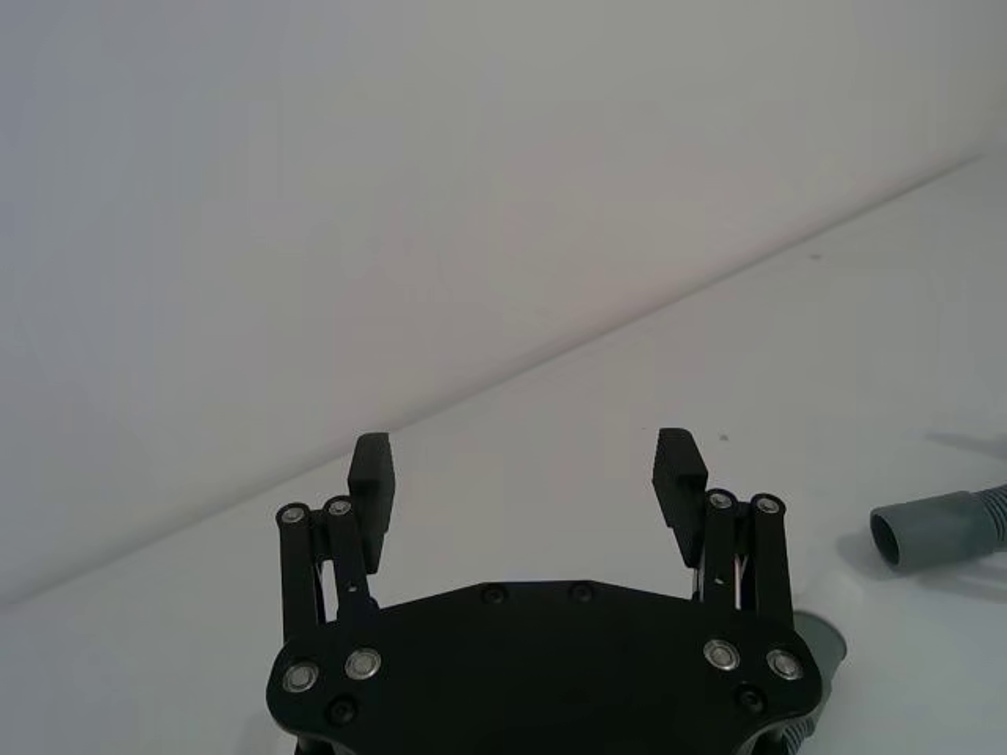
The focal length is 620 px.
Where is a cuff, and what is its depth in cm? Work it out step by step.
Pixel: (929, 534)
Opposite edges: (928, 499), (941, 564)
Apparent span = sqrt((941 - 928)^2 + (564 - 499)^2) = 66 px
True span ≈ 2.6 cm
Depth = focal length * true span / apparent span = 620 * 2.6 / 66 = 24.4 cm
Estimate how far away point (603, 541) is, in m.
0.288
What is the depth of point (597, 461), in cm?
33.6
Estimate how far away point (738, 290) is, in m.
0.497
